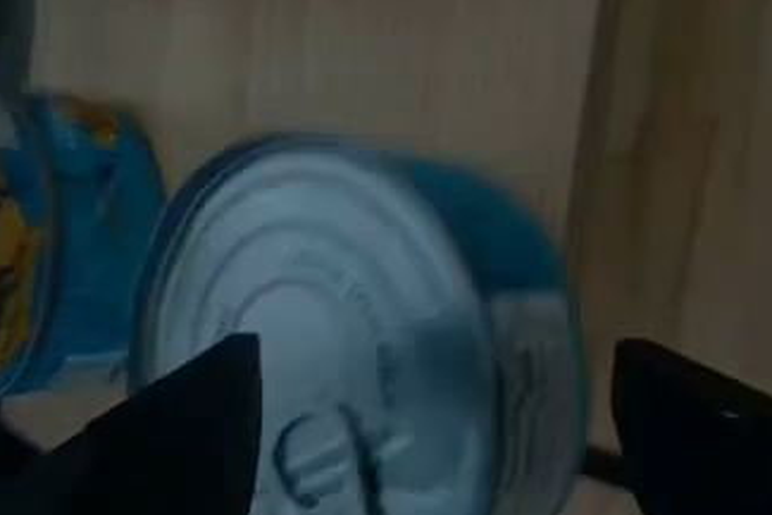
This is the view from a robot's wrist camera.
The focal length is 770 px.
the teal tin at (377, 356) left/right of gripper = Left.
